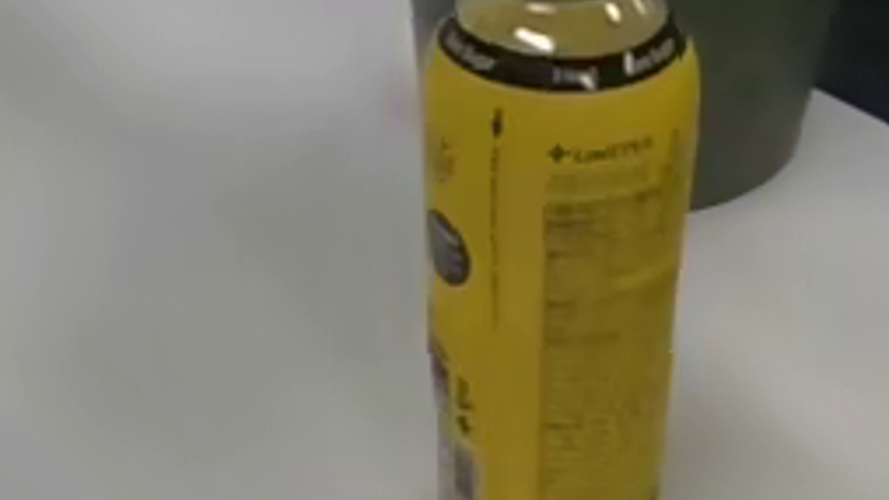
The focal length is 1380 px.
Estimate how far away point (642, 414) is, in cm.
35.0
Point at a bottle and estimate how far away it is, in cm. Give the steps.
Pixel: (558, 117)
Edges: (428, 208), (687, 208)
Span in pixels = 687 − 428 = 259 px
Physical span ≈ 5.9 cm
Depth = focal length × physical span / span in pixels = 1380 × 5.9 / 259 = 31.4 cm
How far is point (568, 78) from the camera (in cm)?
28.6
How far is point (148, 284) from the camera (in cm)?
51.1
